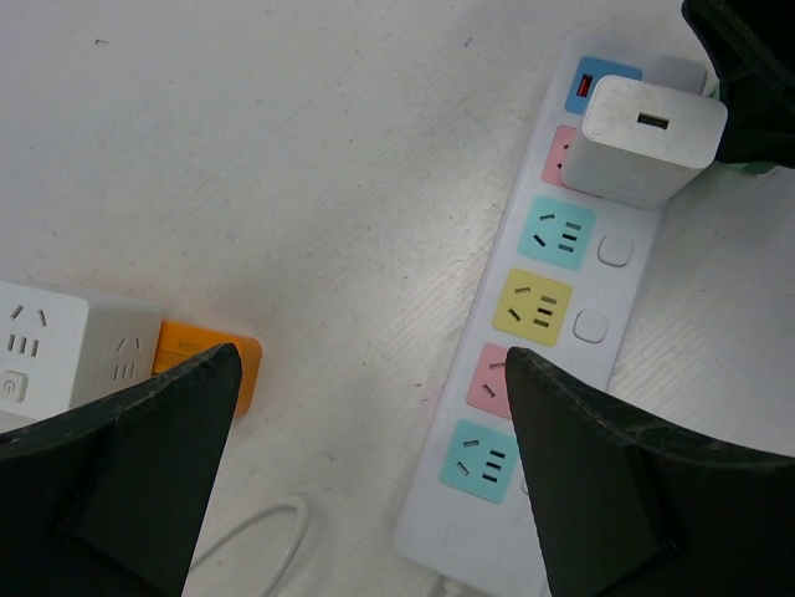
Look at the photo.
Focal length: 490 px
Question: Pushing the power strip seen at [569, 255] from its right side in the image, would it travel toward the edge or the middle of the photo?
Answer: the middle

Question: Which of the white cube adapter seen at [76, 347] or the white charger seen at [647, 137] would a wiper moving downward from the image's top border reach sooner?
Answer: the white charger

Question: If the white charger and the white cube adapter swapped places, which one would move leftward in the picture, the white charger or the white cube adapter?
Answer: the white charger

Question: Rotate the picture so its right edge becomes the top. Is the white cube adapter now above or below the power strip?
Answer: below

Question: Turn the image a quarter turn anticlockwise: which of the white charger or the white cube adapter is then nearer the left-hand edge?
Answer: the white charger

